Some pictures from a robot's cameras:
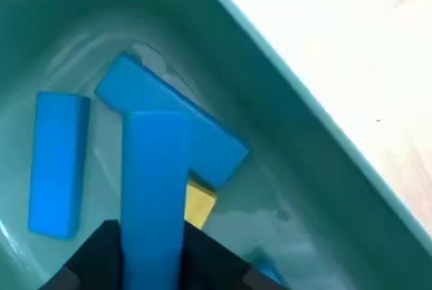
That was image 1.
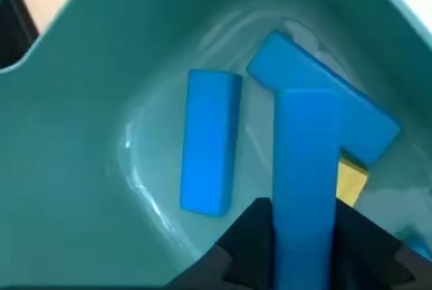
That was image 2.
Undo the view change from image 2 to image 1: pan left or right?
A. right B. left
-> B
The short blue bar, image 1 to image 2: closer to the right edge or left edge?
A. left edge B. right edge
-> B
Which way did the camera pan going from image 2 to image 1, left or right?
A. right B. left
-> A
